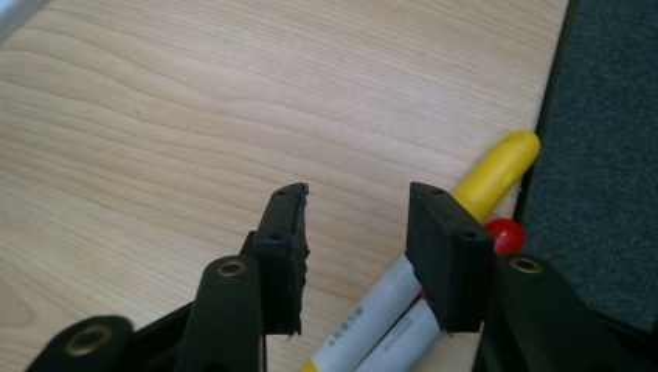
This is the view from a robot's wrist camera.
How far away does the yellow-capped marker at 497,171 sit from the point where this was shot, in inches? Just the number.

5.3

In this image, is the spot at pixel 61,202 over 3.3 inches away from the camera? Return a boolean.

True

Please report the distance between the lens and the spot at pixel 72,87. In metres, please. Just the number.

0.171

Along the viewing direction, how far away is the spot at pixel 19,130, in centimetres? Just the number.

16.7

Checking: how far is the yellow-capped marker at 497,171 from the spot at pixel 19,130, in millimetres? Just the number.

225

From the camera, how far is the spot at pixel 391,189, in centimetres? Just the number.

15.1

